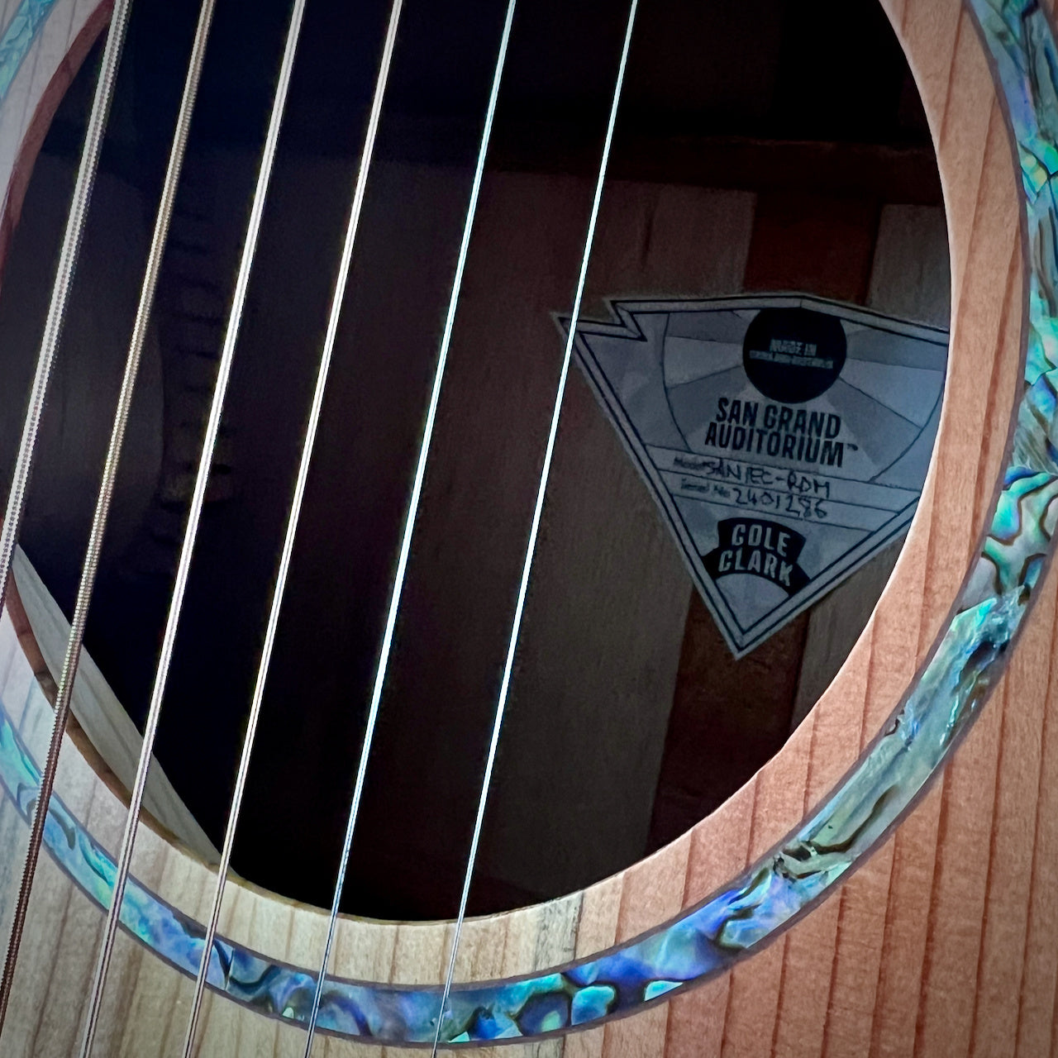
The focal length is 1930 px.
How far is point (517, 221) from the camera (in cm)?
32.6
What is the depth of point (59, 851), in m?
0.24
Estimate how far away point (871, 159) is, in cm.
30.4
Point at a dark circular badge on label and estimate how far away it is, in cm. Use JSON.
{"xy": [793, 354], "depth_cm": 31.4}
